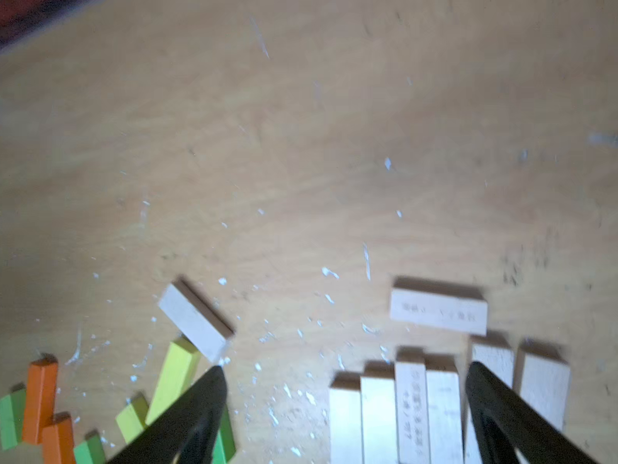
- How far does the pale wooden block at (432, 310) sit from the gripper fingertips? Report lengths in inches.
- 5.3 in.
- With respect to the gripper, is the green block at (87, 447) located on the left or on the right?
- Left.
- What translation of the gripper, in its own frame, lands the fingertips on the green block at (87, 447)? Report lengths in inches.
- Left 11.4 in, down 9.9 in, forward 3.9 in.
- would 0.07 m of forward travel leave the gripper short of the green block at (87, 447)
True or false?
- True.
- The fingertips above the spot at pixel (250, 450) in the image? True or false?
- True.
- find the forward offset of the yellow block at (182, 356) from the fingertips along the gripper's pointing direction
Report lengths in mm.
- 122 mm.
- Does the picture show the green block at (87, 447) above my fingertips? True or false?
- False.
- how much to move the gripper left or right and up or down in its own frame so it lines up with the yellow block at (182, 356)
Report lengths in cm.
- Left 16.2 cm, down 14.1 cm.
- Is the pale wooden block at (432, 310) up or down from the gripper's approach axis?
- Down.
